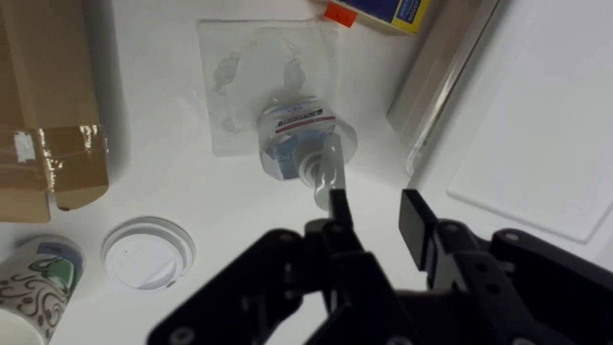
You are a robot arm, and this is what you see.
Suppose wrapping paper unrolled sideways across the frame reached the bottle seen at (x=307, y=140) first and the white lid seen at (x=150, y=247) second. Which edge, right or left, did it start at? Right.
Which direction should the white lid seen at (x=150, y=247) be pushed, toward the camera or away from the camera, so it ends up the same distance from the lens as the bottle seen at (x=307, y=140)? Toward the camera.
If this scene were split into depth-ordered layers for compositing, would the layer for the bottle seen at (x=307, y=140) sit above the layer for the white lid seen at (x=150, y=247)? Yes.
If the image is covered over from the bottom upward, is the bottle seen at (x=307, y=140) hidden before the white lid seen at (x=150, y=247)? No.
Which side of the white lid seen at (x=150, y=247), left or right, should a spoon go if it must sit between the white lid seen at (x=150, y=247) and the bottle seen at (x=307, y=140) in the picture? Right.
